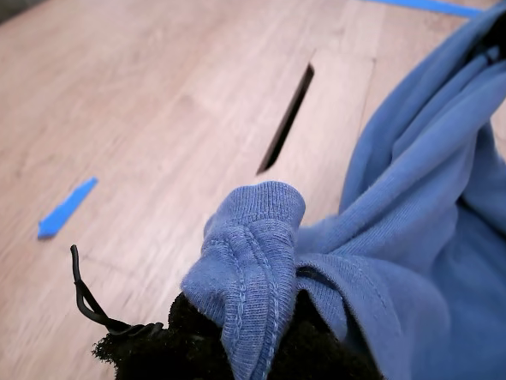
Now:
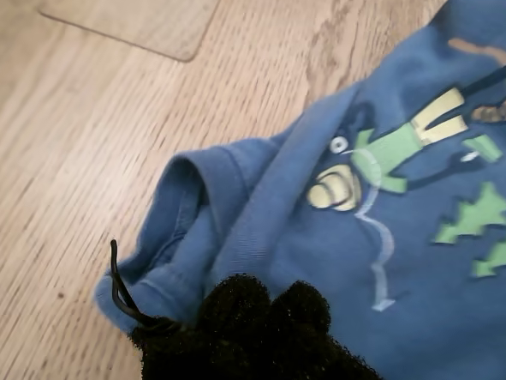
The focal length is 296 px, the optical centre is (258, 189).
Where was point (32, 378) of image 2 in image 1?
out of view
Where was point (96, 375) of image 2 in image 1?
out of view
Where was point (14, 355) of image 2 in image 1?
out of view
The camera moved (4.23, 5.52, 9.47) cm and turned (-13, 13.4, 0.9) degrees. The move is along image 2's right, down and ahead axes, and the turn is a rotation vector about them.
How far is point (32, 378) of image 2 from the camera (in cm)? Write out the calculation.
In image 1: out of view, so can't triangulate
Estimated depth ≈ 10.6 cm
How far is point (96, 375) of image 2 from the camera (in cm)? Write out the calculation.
In image 1: out of view, so can't triangulate
Estimated depth ≈ 11.3 cm
